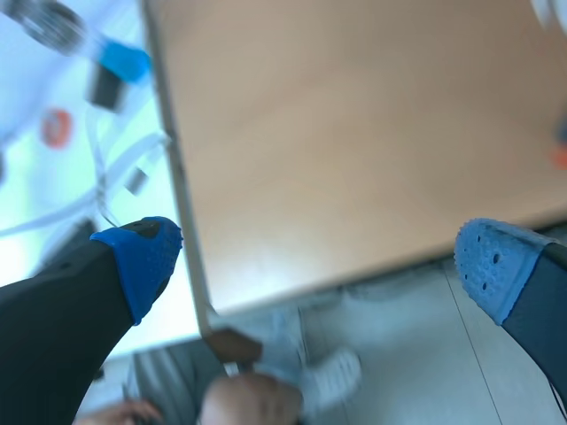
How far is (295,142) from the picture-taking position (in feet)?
1.615

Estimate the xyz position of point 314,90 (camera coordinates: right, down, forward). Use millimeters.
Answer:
(39, -179, 483)

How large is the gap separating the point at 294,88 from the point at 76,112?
584mm

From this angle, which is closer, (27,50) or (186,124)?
(186,124)

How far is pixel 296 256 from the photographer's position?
475 mm

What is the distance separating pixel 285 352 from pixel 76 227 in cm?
75.1

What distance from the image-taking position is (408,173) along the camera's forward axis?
1.342 ft

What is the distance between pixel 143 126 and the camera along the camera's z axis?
2.167 feet

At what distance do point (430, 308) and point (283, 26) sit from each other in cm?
87.6

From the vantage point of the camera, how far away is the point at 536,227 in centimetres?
34.5

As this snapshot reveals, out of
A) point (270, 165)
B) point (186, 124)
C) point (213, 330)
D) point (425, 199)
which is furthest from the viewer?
point (186, 124)

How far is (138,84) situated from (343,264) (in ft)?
1.771

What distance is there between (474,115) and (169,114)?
0.501 m

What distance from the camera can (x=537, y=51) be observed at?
35.3cm

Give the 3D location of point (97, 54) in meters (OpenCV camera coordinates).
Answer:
(-0.333, -0.291, 0.608)

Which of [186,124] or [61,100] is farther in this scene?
[61,100]

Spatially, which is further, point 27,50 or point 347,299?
point 347,299

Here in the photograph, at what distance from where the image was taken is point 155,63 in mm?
663

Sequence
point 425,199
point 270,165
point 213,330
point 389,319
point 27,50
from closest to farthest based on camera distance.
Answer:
point 425,199 → point 270,165 → point 213,330 → point 27,50 → point 389,319

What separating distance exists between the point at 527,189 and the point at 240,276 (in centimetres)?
37.5

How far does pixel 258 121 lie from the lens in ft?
1.737

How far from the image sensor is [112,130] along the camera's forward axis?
0.716 m

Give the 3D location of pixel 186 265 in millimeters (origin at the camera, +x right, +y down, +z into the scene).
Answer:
(-163, 75, 566)
